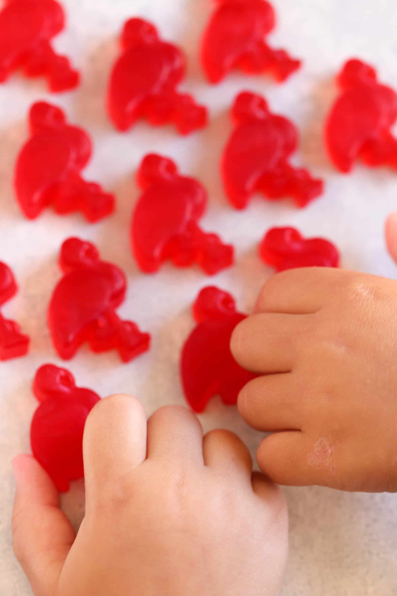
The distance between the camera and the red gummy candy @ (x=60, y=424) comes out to 0.214 meters.
